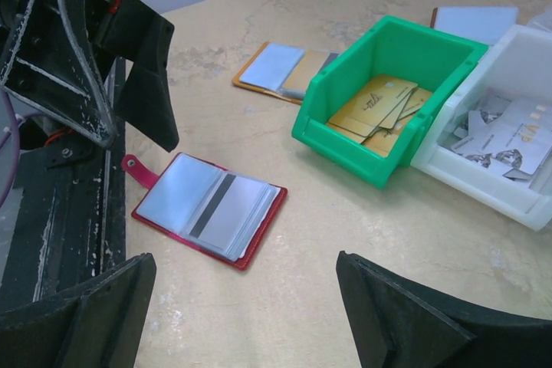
the white bin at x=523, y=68 left-right offset from the fingertips:
30 centimetres to the right
side offset from the fingertips to the card holder at x=207, y=205:
5 centimetres to the left
the card holder at x=207, y=205 distance along gripper axis:
16 centimetres
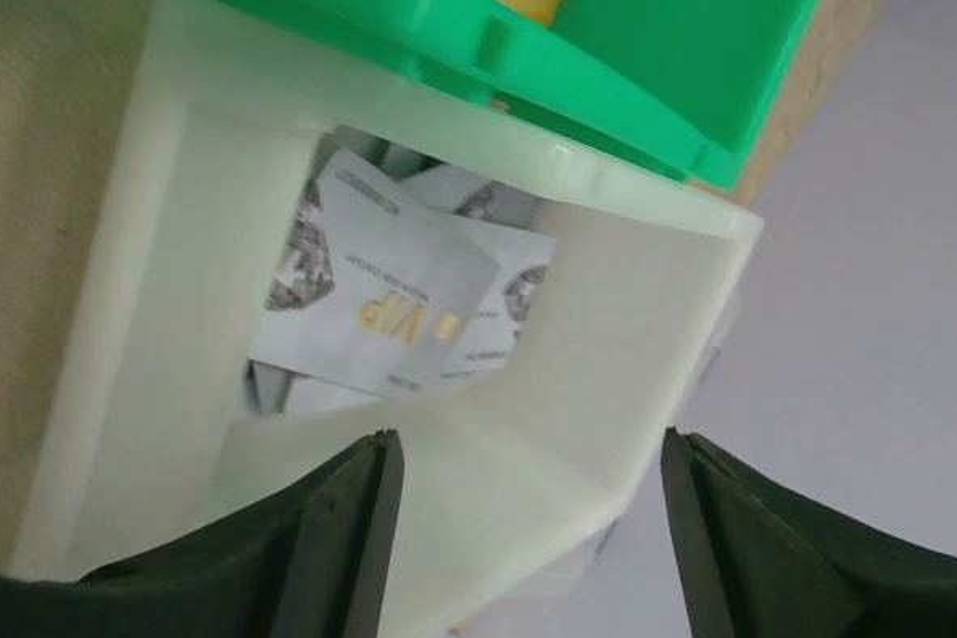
the white bin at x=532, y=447 distance along gripper axis:
5 centimetres
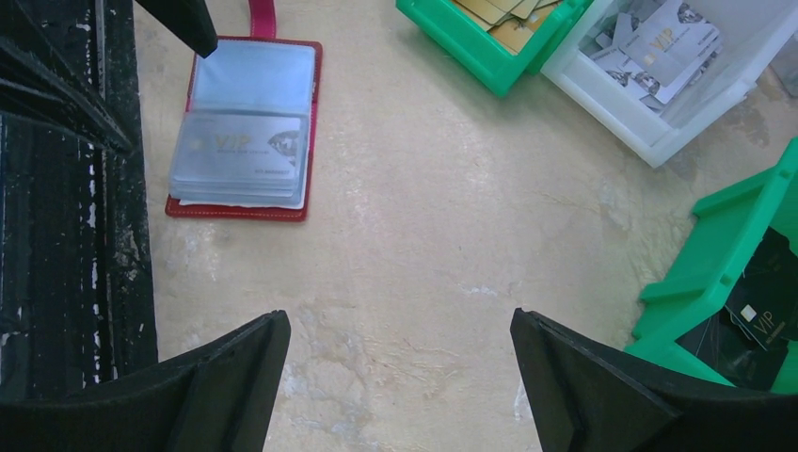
the card holder at x=225, y=91 distance along gripper axis:
22 centimetres
